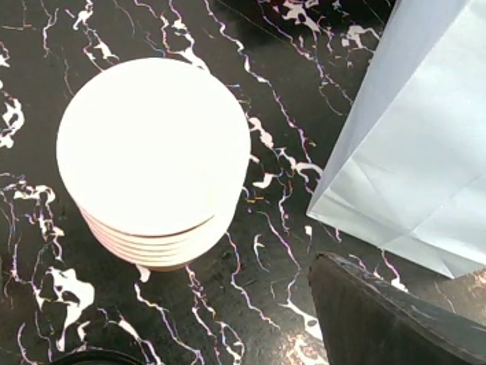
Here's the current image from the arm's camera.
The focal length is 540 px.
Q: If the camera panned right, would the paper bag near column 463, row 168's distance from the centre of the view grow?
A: no
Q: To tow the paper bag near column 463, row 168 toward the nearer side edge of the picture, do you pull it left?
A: no
